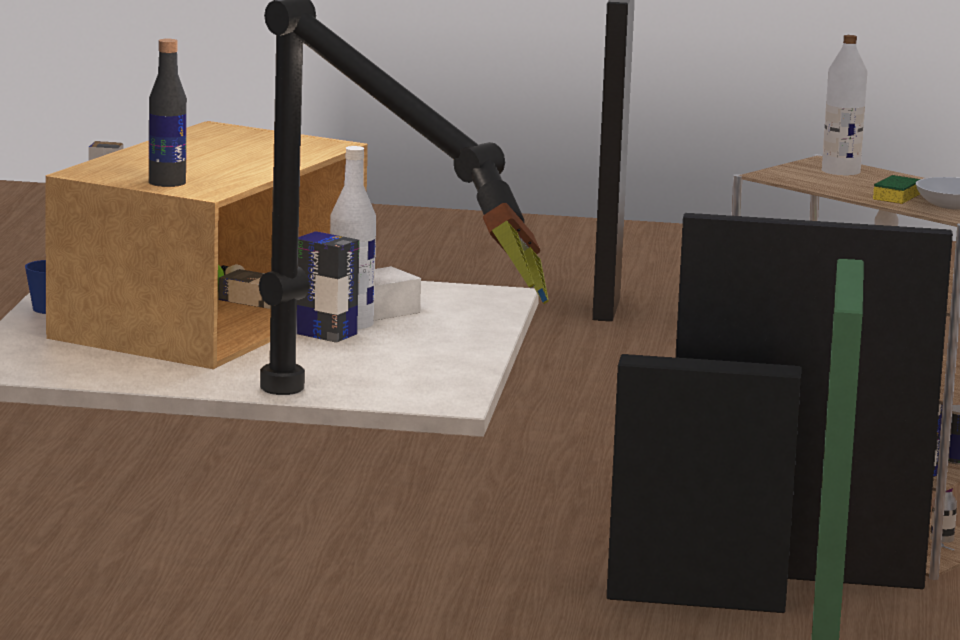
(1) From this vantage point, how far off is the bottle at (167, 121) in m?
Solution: 4.77 metres.
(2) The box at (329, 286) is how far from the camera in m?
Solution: 4.93 metres.
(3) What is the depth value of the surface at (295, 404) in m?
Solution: 4.62 metres.
